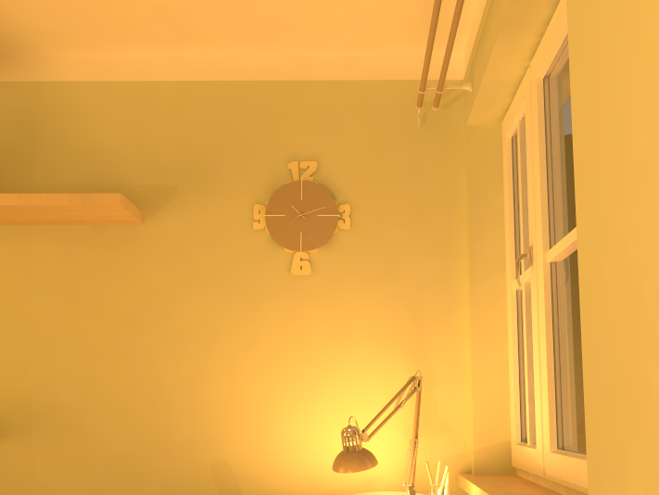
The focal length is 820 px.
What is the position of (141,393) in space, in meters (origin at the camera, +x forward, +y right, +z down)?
(2.96, -0.68, 0.52)

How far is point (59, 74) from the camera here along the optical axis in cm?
321

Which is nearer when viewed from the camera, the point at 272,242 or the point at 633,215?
the point at 633,215

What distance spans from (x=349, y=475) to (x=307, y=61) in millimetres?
1555

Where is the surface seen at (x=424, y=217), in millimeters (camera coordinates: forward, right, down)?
(3038, 354, -111)

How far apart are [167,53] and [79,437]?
147cm

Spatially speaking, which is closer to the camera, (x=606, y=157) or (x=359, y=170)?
(x=606, y=157)

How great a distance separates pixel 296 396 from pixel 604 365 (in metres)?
1.78

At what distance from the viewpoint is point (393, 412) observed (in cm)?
267

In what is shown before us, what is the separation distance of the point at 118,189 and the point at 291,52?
2.74ft

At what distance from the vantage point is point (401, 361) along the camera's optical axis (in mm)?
2939

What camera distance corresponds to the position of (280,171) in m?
3.10

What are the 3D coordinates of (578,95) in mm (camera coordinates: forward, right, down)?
(1439, 437, -266)

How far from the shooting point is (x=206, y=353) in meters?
2.97

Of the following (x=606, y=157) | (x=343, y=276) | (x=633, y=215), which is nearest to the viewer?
(x=633, y=215)

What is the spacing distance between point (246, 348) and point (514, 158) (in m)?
1.18

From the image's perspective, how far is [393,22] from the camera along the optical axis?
2907 millimetres

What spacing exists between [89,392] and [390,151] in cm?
141

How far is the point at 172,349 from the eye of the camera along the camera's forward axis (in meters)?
2.98

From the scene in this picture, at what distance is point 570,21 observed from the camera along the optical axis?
1.50 m

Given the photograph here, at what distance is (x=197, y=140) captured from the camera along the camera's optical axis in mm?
3134

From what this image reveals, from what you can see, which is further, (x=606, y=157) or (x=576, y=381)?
(x=576, y=381)

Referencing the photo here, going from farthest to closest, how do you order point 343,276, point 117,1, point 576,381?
1. point 343,276
2. point 117,1
3. point 576,381
